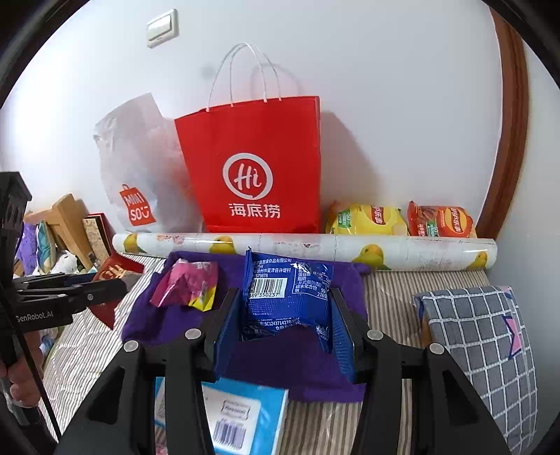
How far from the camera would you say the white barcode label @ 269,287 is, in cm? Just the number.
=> 11
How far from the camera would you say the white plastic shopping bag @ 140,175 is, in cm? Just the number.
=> 32
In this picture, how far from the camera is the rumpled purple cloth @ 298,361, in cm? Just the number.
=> 24
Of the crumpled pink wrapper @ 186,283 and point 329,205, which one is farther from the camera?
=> point 329,205
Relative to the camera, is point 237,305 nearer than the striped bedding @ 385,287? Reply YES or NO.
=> YES
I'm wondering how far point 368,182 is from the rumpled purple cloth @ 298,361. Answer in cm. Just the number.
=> 37
